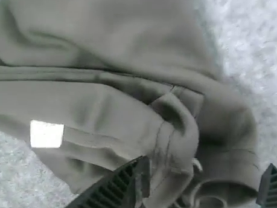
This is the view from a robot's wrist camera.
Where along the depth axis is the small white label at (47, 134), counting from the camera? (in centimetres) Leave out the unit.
15.6
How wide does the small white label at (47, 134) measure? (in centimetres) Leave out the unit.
1.9
